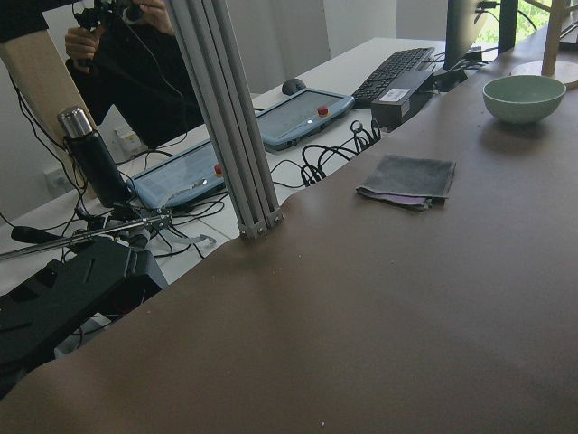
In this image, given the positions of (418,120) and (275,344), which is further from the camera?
(418,120)

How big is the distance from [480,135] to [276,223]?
0.460 m

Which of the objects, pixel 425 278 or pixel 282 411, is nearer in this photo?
pixel 282 411

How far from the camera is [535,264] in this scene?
529 millimetres

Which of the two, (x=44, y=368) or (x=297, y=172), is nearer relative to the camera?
(x=44, y=368)

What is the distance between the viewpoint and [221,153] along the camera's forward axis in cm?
54.6

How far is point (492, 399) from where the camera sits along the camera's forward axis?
0.398 m

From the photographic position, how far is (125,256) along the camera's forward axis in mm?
682

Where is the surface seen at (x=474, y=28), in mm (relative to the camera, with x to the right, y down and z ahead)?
(477, -492, 1080)

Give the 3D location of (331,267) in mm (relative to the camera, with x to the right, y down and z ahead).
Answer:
(60, 68, 596)

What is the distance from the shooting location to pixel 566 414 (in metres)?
0.373

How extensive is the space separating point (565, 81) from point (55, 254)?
1.175 m

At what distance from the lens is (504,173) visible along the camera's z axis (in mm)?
711

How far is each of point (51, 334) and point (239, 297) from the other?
0.841 ft

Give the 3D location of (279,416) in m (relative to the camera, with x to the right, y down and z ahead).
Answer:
(-0.010, 0.200, 0.426)

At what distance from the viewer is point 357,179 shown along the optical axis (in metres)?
0.786

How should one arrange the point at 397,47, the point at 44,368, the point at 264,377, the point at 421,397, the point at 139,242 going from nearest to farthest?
the point at 421,397 < the point at 264,377 < the point at 44,368 < the point at 139,242 < the point at 397,47

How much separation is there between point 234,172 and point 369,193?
270mm

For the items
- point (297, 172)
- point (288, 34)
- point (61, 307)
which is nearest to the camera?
point (61, 307)

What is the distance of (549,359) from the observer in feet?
1.376

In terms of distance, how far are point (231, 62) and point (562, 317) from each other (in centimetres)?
47.6

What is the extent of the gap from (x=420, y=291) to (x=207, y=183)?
62.3 centimetres

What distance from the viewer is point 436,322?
48.4 centimetres
